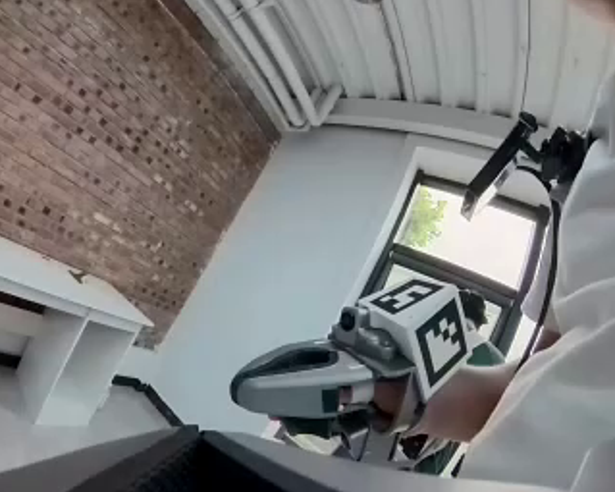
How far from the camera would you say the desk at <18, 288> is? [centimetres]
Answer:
About 68.4 centimetres.
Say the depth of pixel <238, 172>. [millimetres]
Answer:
Depth: 2407 millimetres.
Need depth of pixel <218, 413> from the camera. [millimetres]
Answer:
It's 1777 millimetres away.
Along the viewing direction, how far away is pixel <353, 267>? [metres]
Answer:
Roughly 2.044 metres.
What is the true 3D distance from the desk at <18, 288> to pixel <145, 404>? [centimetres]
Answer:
Looks like 159.1 centimetres.
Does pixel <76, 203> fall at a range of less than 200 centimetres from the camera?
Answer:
Yes
